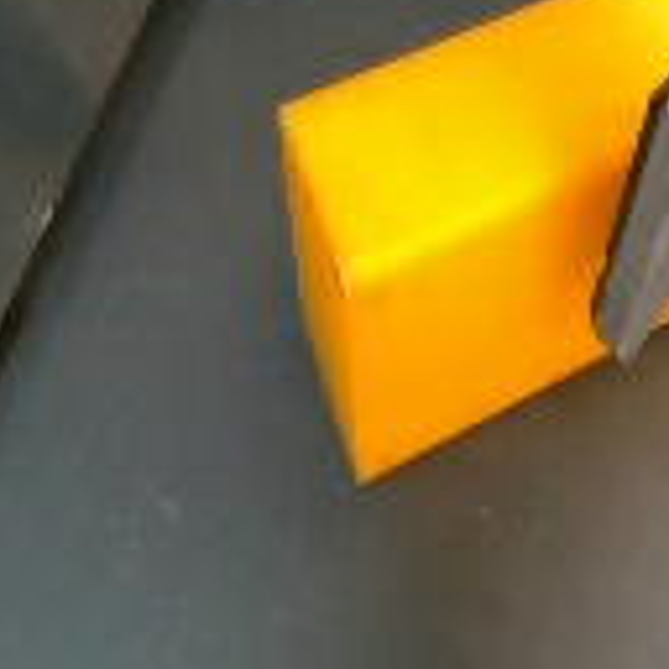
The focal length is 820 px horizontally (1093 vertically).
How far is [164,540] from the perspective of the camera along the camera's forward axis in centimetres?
15.6

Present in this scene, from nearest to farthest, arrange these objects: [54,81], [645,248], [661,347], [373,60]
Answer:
1. [645,248]
2. [661,347]
3. [54,81]
4. [373,60]

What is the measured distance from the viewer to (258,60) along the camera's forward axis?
8.30 inches

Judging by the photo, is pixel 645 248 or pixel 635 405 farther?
pixel 635 405

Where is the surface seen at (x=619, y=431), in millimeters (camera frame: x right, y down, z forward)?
(56, 14, 159)

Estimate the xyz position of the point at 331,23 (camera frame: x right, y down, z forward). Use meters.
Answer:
(-0.001, -0.062, 0.215)

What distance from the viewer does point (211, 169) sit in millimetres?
195

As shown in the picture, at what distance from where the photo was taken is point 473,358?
14.3 centimetres

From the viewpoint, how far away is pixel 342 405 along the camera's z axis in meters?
0.148

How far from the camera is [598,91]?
0.425 ft

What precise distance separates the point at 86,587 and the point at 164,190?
7.2cm

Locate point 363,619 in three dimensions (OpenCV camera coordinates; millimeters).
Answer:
(5, 37, 147)

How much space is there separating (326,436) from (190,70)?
89 mm

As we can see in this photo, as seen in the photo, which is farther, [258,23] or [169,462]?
[258,23]

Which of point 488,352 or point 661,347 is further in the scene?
point 661,347

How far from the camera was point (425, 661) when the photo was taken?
0.468 ft

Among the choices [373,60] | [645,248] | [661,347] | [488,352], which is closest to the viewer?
[645,248]

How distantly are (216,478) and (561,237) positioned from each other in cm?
7.4

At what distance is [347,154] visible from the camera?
0.417 ft

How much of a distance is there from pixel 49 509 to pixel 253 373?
4.3 cm

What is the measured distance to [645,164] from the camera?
0.107 meters
